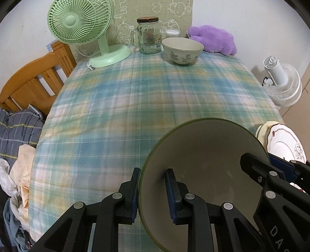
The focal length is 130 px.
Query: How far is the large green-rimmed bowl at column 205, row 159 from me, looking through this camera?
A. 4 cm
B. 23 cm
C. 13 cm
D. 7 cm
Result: C
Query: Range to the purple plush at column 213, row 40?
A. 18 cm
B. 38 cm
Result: B
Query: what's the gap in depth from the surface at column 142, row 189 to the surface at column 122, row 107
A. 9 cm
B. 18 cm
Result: B
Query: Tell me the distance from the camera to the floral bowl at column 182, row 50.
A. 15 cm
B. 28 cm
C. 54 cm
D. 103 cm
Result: B
